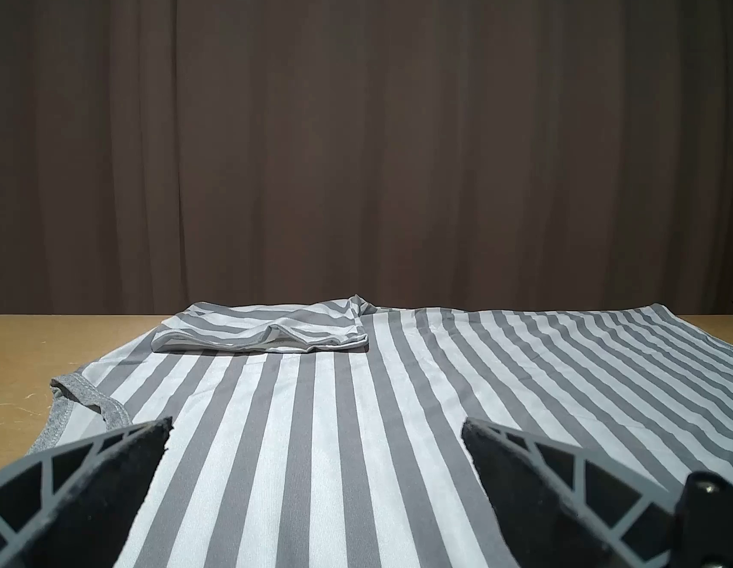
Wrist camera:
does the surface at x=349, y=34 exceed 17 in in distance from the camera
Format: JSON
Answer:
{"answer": true}
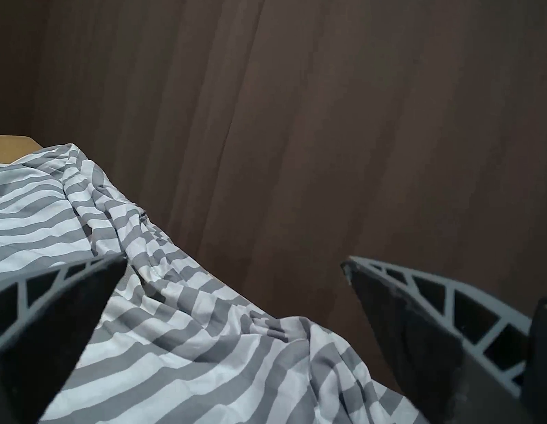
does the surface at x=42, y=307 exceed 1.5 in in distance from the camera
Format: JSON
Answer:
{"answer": true}
